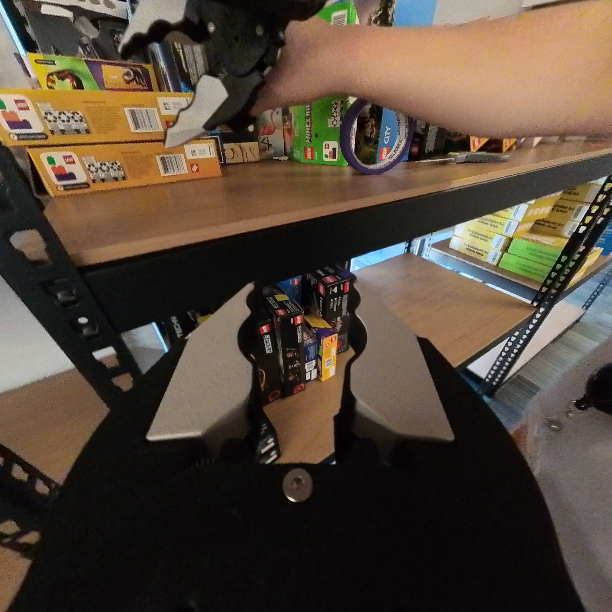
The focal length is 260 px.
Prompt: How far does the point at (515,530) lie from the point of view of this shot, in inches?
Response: 1.9 in

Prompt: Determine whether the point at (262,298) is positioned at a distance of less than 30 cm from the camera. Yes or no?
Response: no

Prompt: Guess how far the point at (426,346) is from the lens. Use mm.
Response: 89 mm

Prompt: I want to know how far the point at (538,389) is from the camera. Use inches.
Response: 56.5 in

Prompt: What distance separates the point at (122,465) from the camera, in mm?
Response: 57 mm

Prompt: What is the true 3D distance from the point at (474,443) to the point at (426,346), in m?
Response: 0.034 m

